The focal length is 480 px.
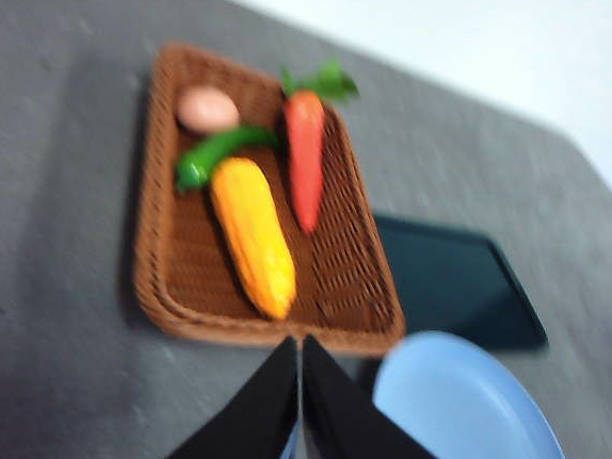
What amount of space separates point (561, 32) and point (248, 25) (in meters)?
0.57

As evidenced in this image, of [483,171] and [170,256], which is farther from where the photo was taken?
[483,171]

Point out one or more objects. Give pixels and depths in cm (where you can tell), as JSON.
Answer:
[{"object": "plate", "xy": [473, 413], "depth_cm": 42.8}, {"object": "corn", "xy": [252, 234], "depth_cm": 35.2}, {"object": "brown wicker basket", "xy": [168, 287]}, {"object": "red-orange carrot", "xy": [305, 157], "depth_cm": 45.4}]

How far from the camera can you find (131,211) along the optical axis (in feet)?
1.23

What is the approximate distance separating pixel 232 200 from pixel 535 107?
33.98 inches

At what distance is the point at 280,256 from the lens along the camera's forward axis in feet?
1.15

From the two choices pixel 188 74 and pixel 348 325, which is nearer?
pixel 348 325

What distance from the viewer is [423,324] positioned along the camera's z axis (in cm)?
46.8

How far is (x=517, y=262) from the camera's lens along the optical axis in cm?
64.2

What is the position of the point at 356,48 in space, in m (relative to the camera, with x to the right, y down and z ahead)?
(0.083, -0.299, 0.805)

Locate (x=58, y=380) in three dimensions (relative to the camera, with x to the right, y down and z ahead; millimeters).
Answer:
(-143, 87, 278)

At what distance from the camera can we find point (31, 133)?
1.220 feet

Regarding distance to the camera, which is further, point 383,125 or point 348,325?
point 383,125

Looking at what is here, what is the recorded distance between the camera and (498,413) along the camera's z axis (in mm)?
442

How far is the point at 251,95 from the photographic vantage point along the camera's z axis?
1.573 ft

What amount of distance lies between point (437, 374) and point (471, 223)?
270 mm

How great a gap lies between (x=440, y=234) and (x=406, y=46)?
40.1cm

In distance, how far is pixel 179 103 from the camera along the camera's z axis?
42.9 centimetres
